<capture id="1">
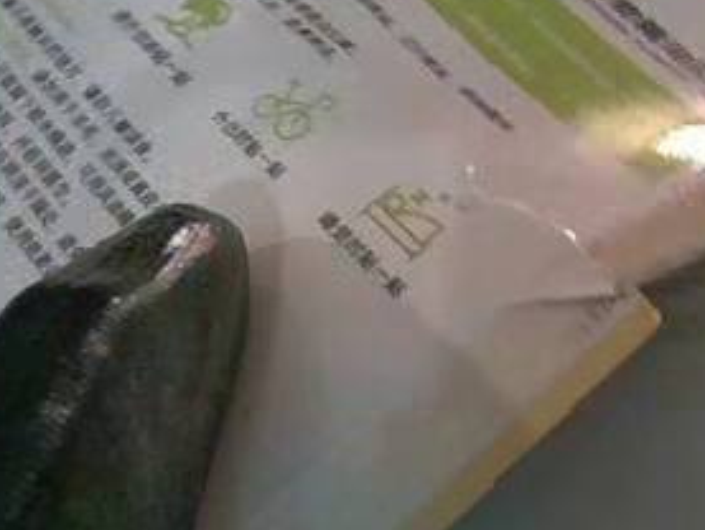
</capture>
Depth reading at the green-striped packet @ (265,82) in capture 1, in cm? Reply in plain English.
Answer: Seen from the camera, the green-striped packet @ (265,82) in capture 1 lies at a depth of 12.3 centimetres.
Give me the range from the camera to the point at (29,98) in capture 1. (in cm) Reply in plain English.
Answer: By my estimate, the point at (29,98) in capture 1 is 12.4 centimetres from the camera.
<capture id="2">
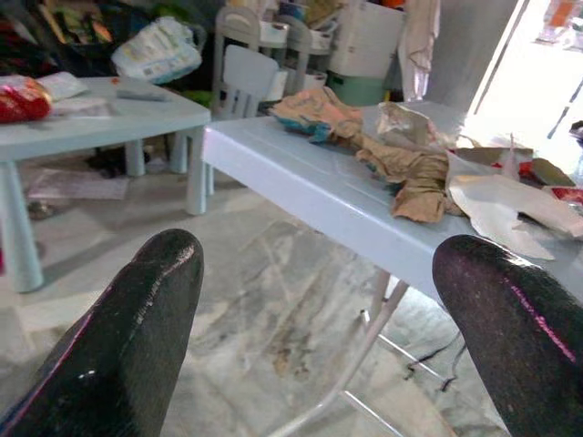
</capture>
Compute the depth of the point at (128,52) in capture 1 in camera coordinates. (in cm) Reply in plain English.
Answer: The distance from the camera to the point at (128,52) in capture 1 is 12.7 centimetres.
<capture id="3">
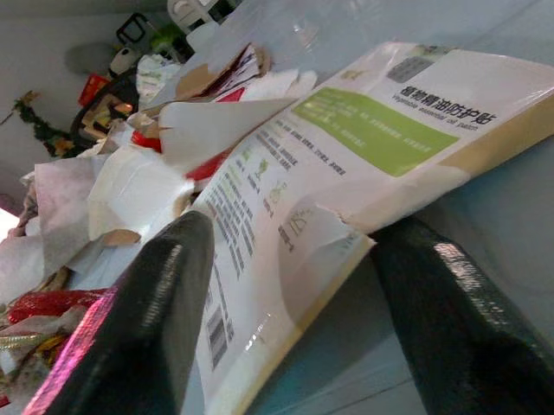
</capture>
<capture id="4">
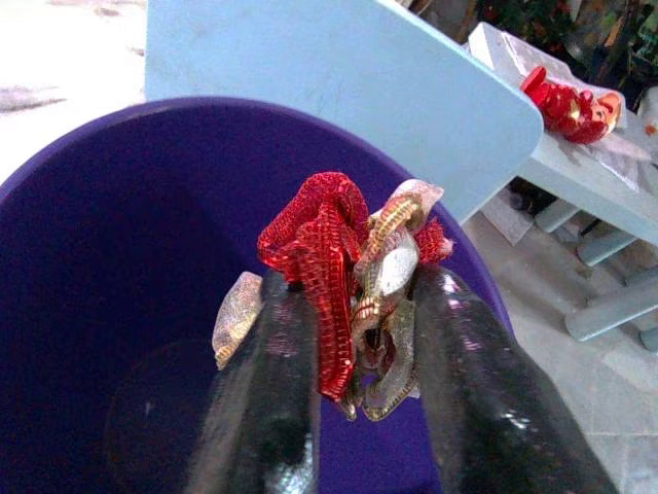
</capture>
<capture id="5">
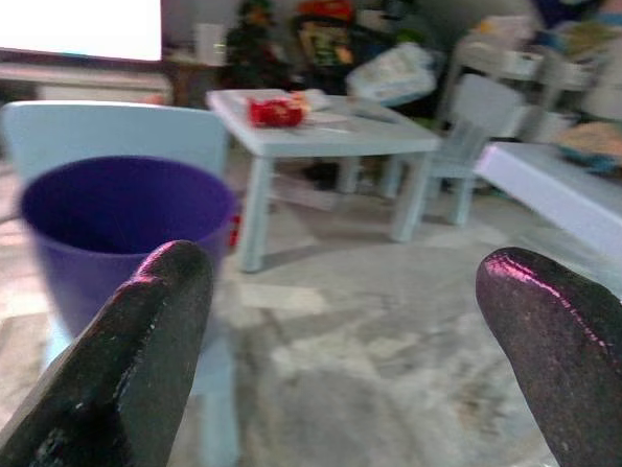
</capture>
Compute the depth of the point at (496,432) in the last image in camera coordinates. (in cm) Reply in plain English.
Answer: Relative to the camera, the point at (496,432) in the last image sits at a depth of 102.9 centimetres.
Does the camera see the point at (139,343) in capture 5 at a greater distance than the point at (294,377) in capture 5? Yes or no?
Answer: no
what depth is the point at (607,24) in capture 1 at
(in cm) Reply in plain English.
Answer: Looking through the camera, the point at (607,24) in capture 1 is about 13.7 centimetres away.
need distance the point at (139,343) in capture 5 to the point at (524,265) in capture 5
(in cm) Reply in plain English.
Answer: The point at (524,265) in capture 5 lies at a distance from the point at (139,343) in capture 5 of about 7.3 centimetres.
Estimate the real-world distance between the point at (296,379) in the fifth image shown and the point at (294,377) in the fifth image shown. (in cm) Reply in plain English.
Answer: Going straight from the point at (296,379) in the fifth image shown to the point at (294,377) in the fifth image shown covers 0.7 centimetres.
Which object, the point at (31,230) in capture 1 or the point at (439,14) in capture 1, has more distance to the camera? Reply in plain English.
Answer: Seen from the camera, of the point at (31,230) in capture 1 and the point at (439,14) in capture 1 the further one is the point at (439,14) in capture 1.
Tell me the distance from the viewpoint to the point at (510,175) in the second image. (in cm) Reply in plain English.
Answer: The camera depth at the point at (510,175) in the second image is 43.2 centimetres.
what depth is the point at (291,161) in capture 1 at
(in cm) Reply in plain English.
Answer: Measured from the camera, the point at (291,161) in capture 1 is 11.6 centimetres away.
